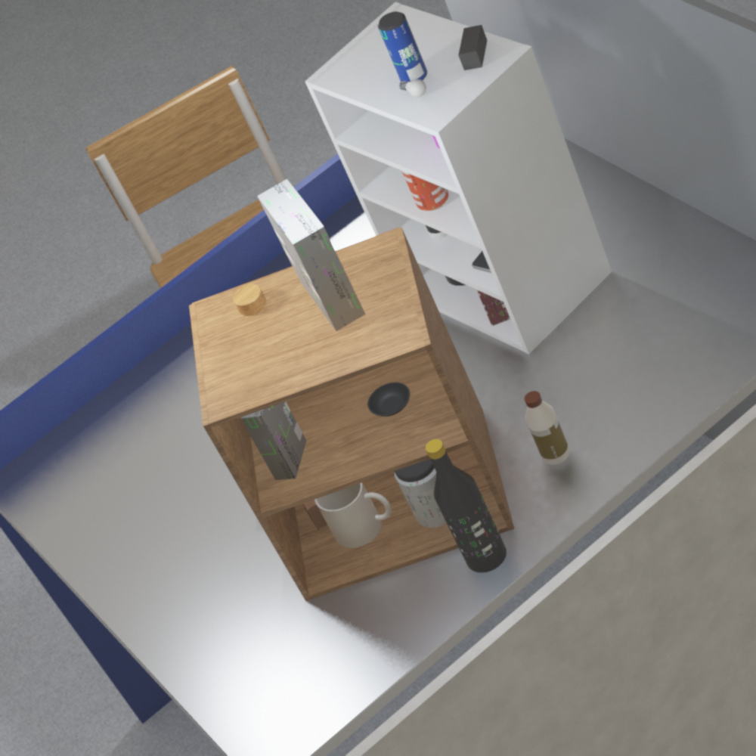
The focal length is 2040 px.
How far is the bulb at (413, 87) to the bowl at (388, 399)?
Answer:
0.56 meters.
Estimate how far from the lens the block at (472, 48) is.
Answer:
3.65 meters.
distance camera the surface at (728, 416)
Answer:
4.65 meters.
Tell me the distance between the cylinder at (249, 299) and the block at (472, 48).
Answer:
0.61 meters.
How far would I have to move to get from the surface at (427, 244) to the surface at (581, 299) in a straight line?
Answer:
0.32 meters.
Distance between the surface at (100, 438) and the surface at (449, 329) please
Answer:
0.76 meters.
